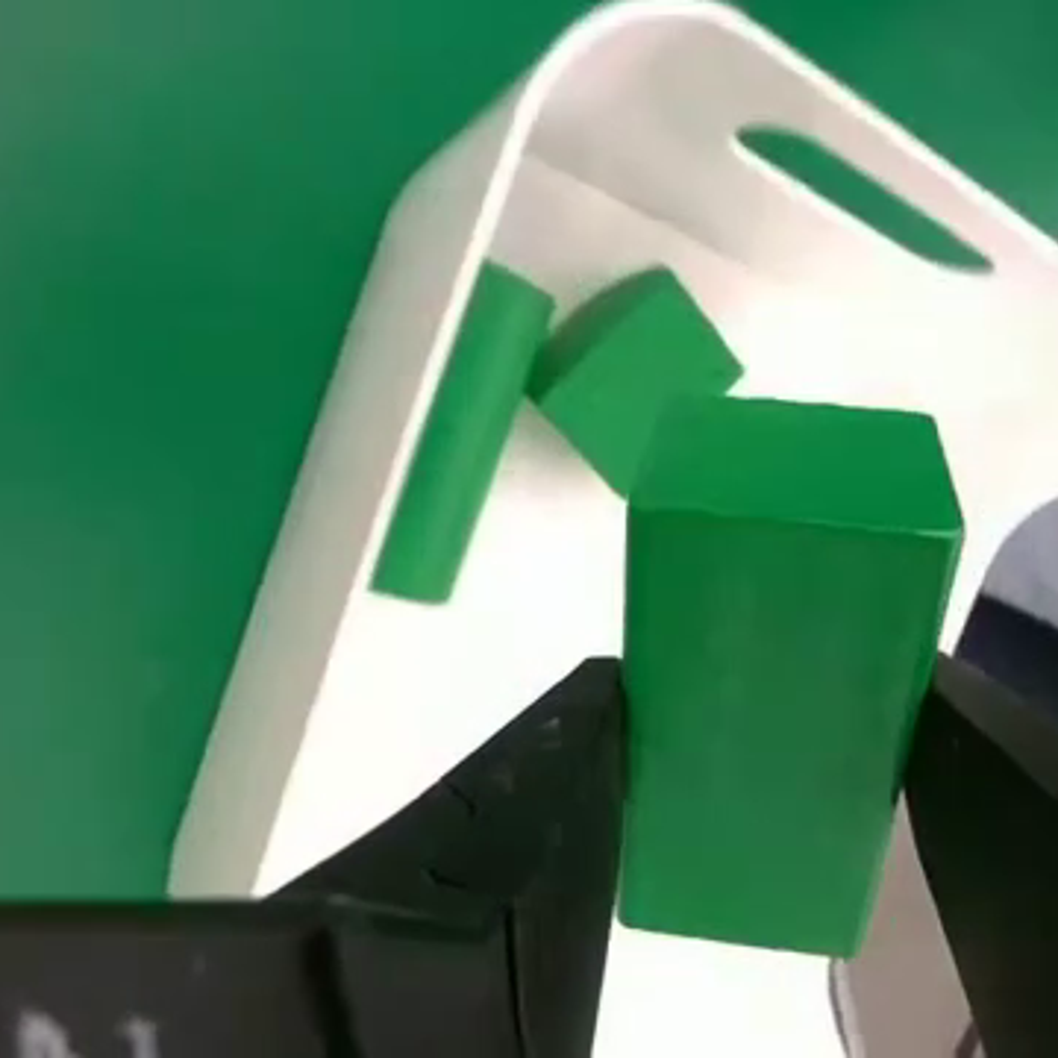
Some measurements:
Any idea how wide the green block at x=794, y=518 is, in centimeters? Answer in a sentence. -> To grasp the green block at x=794, y=518, the gripper must open about 2.8 centimeters.
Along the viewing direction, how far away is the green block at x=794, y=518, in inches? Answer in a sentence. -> Relative to the camera, the green block at x=794, y=518 sits at a depth of 3.3 inches.
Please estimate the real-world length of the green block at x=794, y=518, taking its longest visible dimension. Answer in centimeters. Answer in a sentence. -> Lengthwise, the green block at x=794, y=518 comes in at around 6.1 centimeters.
